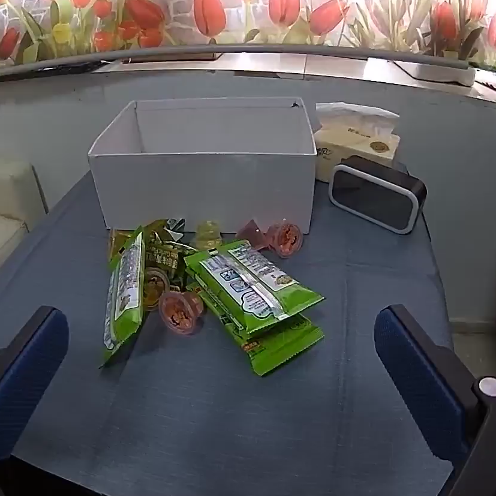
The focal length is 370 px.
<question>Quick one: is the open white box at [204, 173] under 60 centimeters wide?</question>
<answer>Yep</answer>
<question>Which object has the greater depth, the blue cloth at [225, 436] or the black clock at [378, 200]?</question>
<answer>black clock</answer>
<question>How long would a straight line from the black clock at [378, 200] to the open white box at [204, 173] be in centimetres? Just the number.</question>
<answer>24</answer>
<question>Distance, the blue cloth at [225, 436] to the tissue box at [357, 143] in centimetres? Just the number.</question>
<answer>44</answer>
